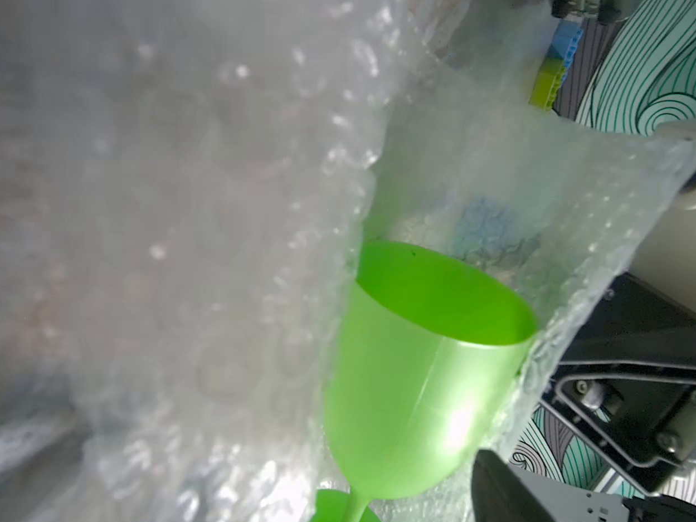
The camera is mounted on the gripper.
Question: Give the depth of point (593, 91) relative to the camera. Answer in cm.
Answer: 68.0 centimeters

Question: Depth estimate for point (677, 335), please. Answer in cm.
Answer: 14.7 centimeters

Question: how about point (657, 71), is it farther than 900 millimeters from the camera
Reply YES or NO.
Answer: NO

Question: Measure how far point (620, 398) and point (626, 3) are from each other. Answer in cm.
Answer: 22.8 centimeters

